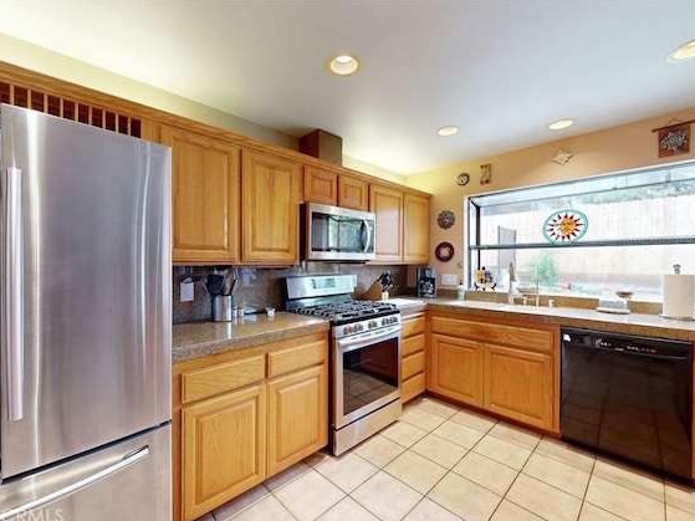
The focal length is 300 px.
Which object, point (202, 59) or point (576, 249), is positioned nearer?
point (202, 59)

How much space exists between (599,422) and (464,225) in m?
2.01

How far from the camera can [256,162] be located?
6.74ft

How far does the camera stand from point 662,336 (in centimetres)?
195

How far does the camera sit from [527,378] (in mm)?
2438

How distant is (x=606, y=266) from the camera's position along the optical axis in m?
2.83

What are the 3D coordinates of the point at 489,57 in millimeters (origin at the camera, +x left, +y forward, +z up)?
(-766, 1711, 1110)

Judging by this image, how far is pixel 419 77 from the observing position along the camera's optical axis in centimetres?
188

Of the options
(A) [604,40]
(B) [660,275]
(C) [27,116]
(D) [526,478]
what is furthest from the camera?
(B) [660,275]

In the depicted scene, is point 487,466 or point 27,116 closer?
point 27,116

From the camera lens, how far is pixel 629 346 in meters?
2.04

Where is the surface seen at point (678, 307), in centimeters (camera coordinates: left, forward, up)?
(-227, 223, -33)

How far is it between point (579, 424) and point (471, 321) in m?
0.96

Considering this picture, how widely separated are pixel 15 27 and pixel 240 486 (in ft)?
8.39

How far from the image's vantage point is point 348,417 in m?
2.12

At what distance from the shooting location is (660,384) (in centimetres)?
195

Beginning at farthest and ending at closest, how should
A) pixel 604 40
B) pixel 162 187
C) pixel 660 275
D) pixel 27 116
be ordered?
pixel 660 275
pixel 604 40
pixel 162 187
pixel 27 116

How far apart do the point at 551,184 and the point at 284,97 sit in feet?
8.34

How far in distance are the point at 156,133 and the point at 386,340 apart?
2.07 m

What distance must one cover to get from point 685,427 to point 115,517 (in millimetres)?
2929

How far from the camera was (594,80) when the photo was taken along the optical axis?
6.40ft

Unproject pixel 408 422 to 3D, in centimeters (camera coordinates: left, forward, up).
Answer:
(-49, 254, -134)

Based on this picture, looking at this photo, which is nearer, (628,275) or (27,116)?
(27,116)
